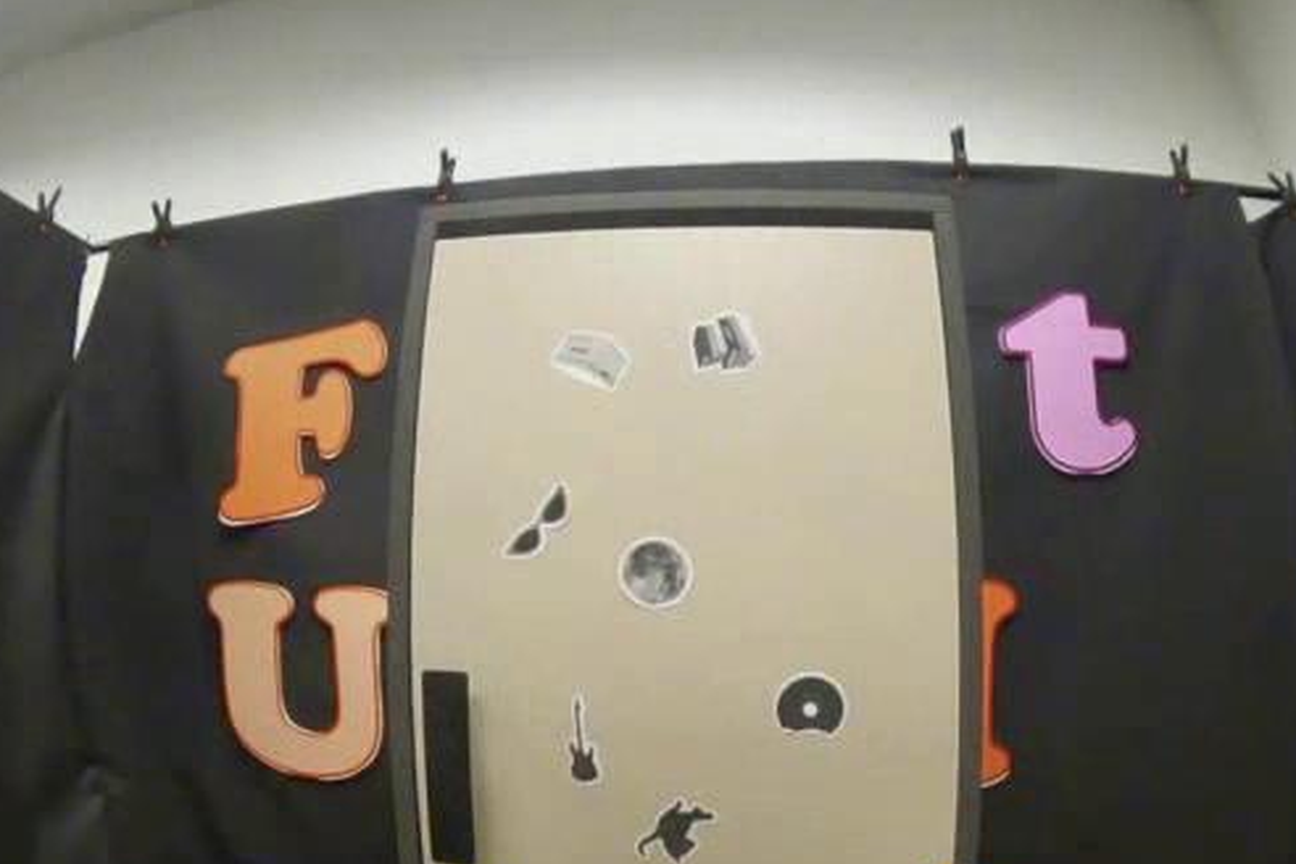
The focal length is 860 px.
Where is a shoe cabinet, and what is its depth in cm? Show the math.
Location: (688, 680)
Edge pixels: (412, 676), (978, 676)
Apparent span = 978 − 412 = 566 px
Physical span ≈ 34.5 cm
Distance = focal length × physical span ÷ apparent span = 860 × 34.5 ÷ 566 = 52.4 cm
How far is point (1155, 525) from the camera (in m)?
1.08
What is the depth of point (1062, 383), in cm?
110.9
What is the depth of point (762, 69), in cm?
163.1
